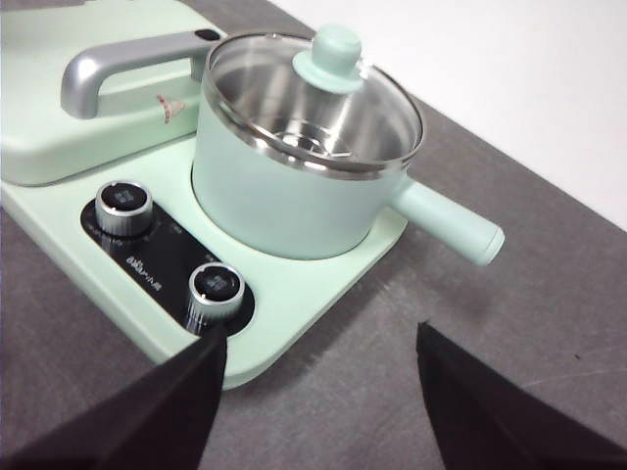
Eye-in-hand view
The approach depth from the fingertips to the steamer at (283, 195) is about 162 mm.
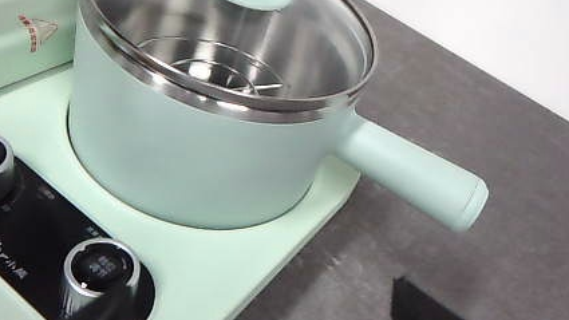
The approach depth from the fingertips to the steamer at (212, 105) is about 152 mm.
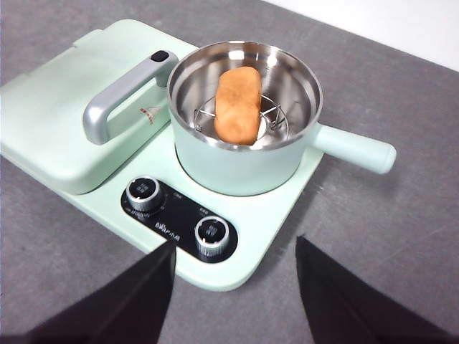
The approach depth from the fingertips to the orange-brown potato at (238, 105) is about 217 mm.
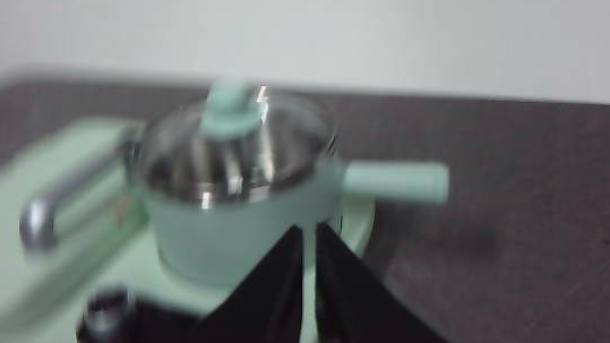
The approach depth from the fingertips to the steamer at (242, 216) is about 188 mm.
